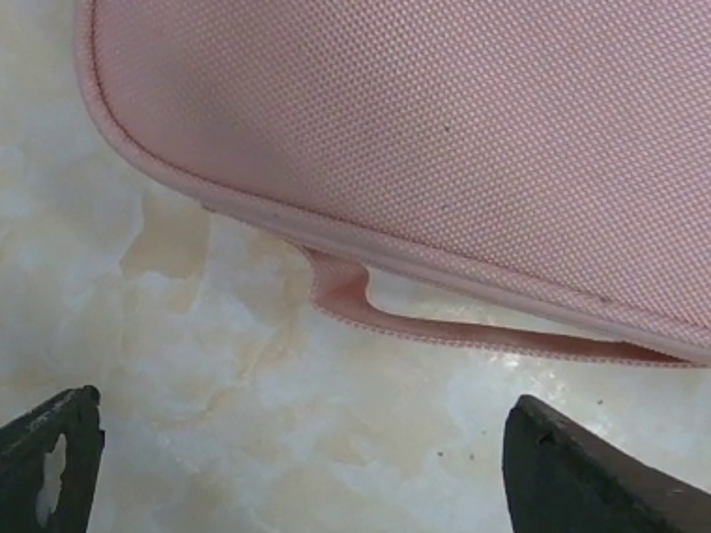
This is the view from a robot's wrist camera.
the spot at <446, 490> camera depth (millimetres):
303
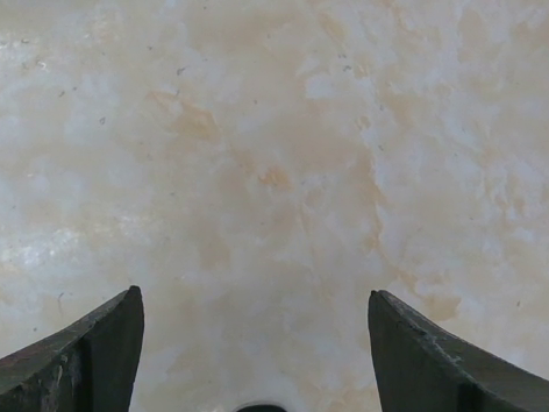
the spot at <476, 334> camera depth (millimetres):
270
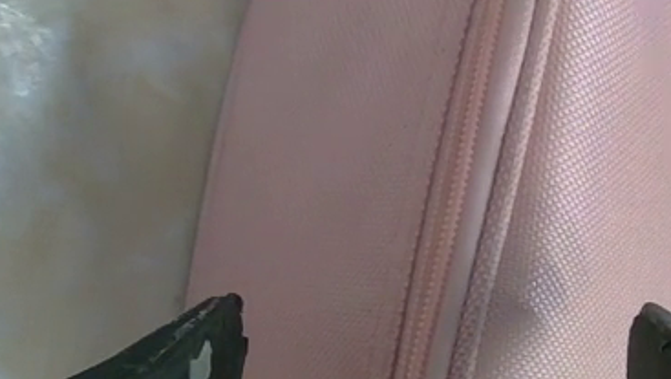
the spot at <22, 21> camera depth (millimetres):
182
